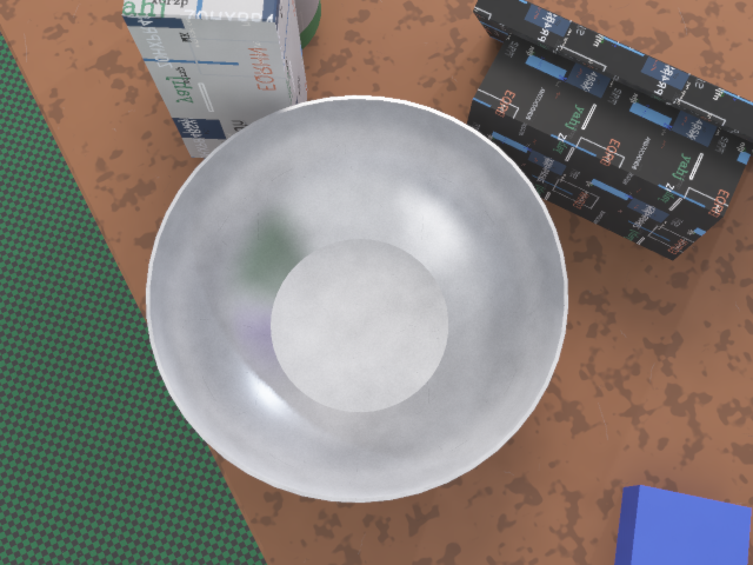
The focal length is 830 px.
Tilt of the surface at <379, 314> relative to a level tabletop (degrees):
0
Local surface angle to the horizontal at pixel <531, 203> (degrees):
86
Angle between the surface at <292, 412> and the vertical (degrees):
56
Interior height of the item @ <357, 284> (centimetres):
7
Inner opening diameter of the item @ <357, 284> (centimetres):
17
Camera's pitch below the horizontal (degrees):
74
